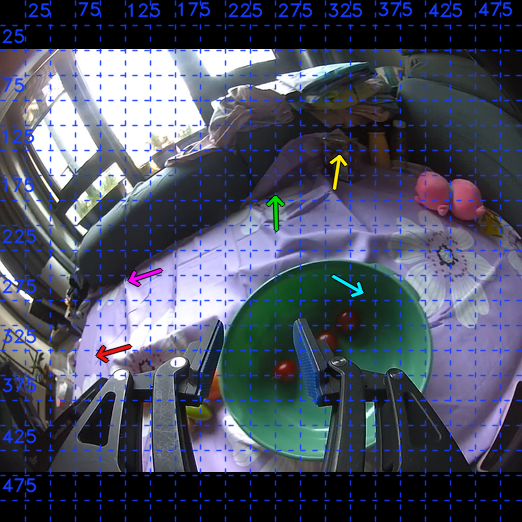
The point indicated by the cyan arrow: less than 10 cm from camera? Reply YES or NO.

NO

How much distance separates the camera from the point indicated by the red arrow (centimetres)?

37.8

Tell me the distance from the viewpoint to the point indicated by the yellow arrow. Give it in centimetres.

42.0

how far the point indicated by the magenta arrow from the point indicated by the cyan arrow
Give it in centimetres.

62.7

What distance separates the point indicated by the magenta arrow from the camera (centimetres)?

54.5

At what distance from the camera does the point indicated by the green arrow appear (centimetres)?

50.7

